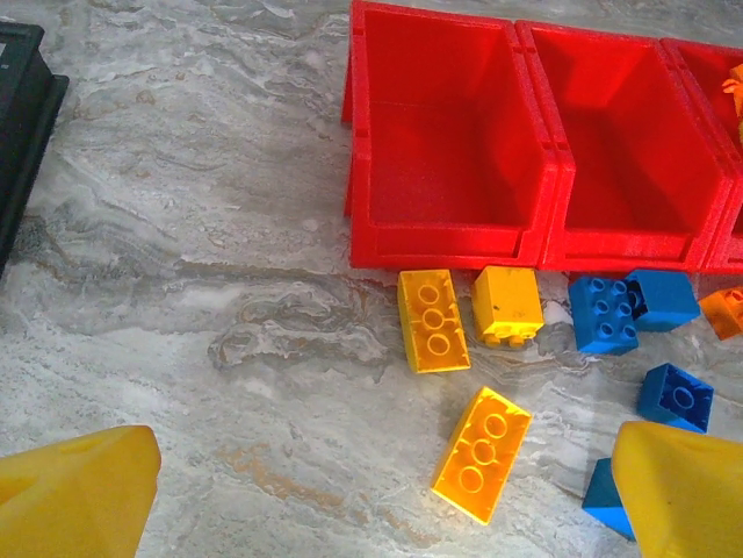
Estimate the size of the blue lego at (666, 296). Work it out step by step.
Real size ≈ 4.2 cm
Opposite edges: (632, 305), (692, 290)
Size in the image = √((692 - 632)² + (305 - 290)²) = 62 px
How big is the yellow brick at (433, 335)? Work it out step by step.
Real size ≈ 6.3 cm
Opposite edges: (423, 271), (440, 371)
Size in the image = √((440 - 423)² + (371 - 271)²) = 101 px
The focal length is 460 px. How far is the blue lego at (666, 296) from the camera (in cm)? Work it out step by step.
Distance from the camera = focal length × real size / size in the image = 460 × 4.2 / 62 = 31.2 cm
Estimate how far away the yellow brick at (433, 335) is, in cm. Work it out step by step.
Distance from the camera = focal length × real size / size in the image = 460 × 6.3 / 101 = 28.7 cm
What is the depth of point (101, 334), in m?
0.258
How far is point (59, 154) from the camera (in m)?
0.309
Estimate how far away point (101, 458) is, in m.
0.077
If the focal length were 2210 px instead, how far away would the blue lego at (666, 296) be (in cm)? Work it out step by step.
Distance from the camera = focal length × real size / size in the image = 2210 × 4.2 / 62 = 149.7 cm
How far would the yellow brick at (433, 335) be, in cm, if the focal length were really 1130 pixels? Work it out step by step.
Distance from the camera = focal length × real size / size in the image = 1130 × 6.3 / 101 = 70.5 cm
